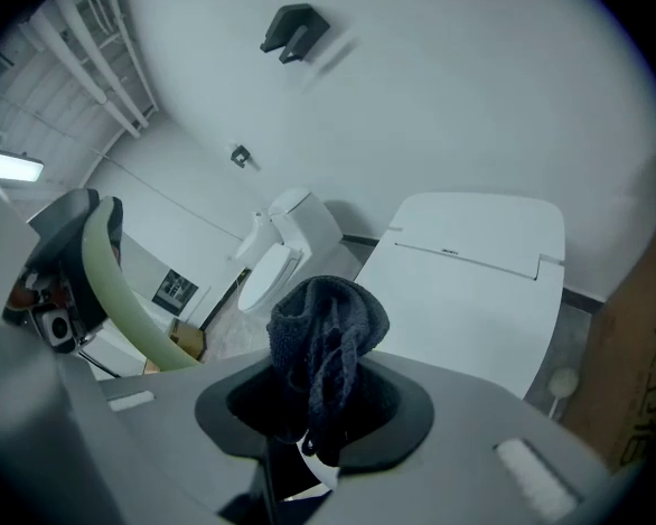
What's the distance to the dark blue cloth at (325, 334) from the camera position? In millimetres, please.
It's about 85 millimetres away.
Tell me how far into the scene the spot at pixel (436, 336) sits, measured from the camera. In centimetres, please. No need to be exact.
24 centimetres or so.
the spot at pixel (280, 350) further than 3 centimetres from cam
Yes
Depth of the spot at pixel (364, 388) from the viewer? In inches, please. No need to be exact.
Roughly 3 inches.
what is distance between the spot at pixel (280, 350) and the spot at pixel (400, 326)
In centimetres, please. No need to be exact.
They're about 28 centimetres apart.
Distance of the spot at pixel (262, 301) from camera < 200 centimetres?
Yes
